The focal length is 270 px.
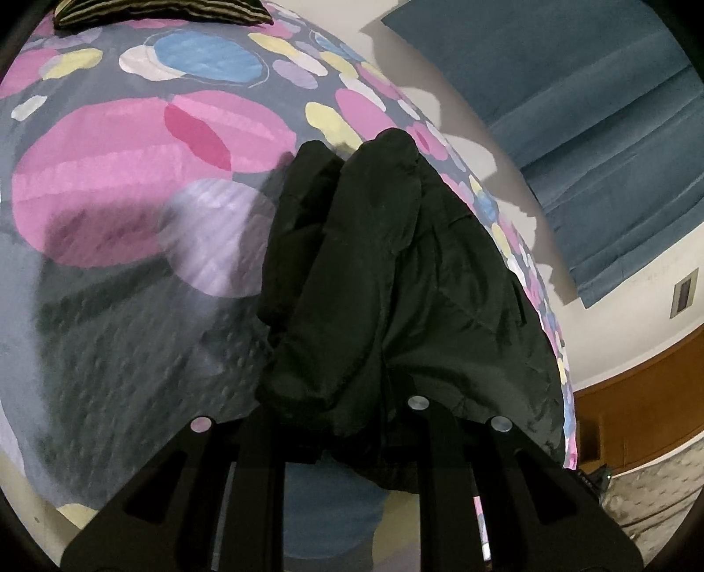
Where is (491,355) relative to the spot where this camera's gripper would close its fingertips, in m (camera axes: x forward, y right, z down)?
(0.002, 0.077, 0.004)

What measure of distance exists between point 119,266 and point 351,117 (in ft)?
1.143

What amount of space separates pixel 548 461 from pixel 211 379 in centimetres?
12.4

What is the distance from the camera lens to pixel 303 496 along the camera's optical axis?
0.099 metres

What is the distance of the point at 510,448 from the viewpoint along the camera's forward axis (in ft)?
0.178

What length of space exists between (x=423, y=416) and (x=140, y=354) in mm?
105

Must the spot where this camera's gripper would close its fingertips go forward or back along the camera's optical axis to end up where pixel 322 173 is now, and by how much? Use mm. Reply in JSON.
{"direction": "forward", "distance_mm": 33}

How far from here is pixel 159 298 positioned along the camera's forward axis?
0.316ft

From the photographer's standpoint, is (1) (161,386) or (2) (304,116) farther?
(2) (304,116)

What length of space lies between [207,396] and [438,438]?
0.090 metres

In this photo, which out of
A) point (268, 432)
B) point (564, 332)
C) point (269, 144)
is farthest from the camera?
point (564, 332)

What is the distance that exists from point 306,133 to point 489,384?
25.6 centimetres

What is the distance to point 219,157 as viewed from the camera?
0.150 meters

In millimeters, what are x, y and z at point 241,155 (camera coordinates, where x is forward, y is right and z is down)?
(164, -77, -90)

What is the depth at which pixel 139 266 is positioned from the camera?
0.093 m

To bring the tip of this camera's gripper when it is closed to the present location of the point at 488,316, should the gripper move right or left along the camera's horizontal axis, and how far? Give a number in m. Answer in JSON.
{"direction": "right", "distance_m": 0.081}

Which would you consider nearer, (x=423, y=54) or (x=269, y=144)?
(x=269, y=144)

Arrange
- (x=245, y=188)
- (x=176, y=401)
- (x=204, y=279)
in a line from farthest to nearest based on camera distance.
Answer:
(x=245, y=188) > (x=204, y=279) > (x=176, y=401)

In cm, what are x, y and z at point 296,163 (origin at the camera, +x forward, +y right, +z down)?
(16.9, -3.8, -8.2)

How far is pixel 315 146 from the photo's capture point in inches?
7.15

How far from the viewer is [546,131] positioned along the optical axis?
1.977 feet

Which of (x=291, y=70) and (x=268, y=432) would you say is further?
(x=291, y=70)

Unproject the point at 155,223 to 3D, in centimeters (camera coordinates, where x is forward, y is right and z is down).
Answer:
(10.6, -9.6, -3.0)

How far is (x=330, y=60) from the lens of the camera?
40.8cm

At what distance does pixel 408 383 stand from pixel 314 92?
363 mm

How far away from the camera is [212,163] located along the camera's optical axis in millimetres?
144

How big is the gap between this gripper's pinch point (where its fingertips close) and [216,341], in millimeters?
65
